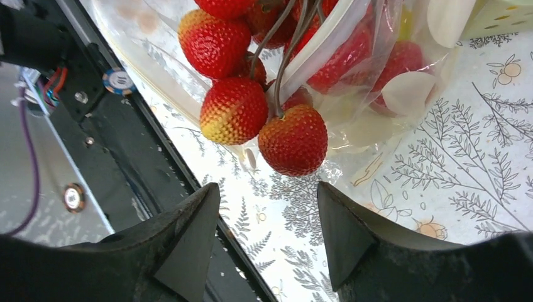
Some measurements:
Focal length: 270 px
- line length the berry at x=293, y=135 to the strawberry at x=214, y=38: 6.2 cm
- object width the berry at x=293, y=135: 3.6 cm
- the strawberry at x=214, y=38 observed depth: 13.4 cm
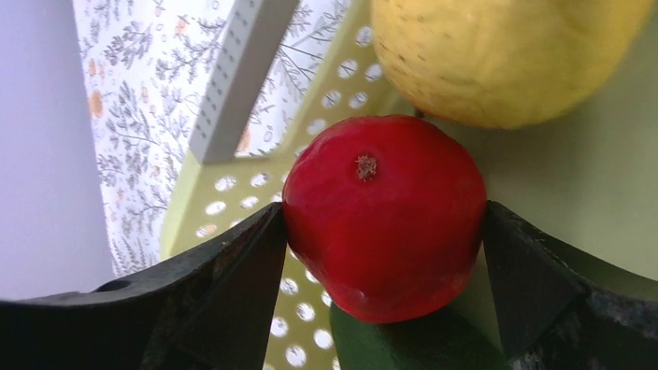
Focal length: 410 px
- object width the red toy fruit: 6.2 cm
- the red toy fruit observed depth: 11.5 cm
